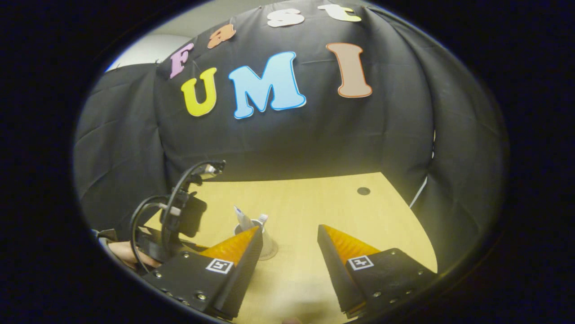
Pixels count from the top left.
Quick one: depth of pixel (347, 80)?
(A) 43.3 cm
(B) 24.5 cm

A

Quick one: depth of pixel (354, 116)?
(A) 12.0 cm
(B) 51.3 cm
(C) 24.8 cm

B

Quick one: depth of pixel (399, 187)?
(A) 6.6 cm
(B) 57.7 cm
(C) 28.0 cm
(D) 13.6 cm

B

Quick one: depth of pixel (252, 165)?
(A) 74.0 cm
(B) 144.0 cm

A

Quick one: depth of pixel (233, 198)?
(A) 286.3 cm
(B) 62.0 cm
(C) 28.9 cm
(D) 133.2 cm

B

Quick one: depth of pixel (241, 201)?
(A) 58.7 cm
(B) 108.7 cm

A

